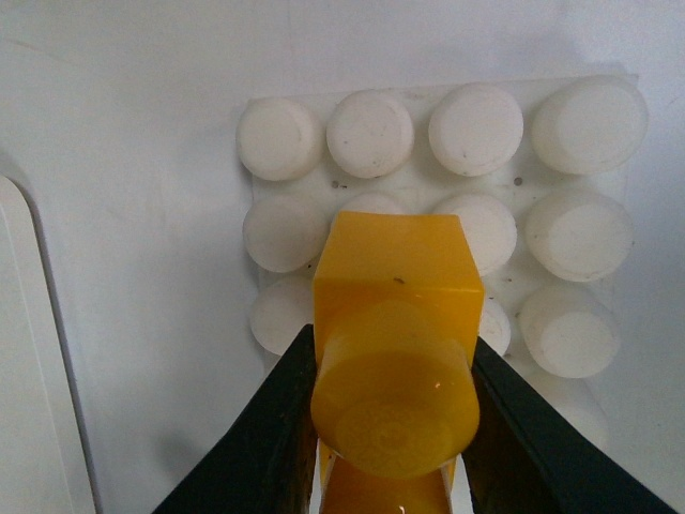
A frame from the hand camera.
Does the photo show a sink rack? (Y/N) N.
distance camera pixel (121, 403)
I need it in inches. 7.9
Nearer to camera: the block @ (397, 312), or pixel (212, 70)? block @ (397, 312)
